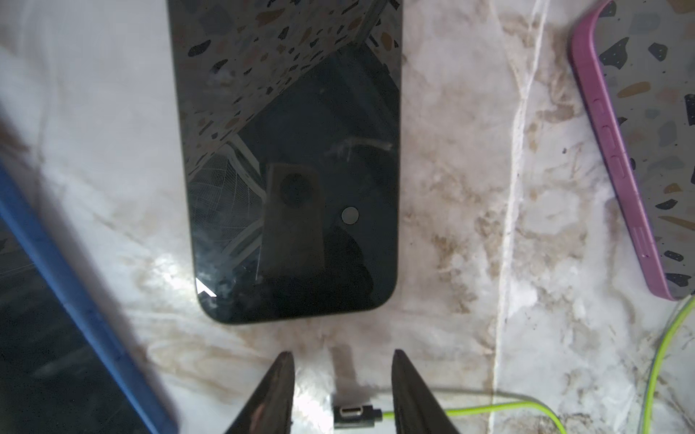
The z-distance from the camera to the blue-cased phone located at (74, 292) is 7.4 cm.
The z-distance from the camera to the spot at pixel (599, 124) is 10.9 cm.
The z-distance from the camera to the loose black plug located at (356, 414) is 10.0 cm.
The z-distance from the camera to the purple-cased phone located at (616, 150) is 10.9 cm.
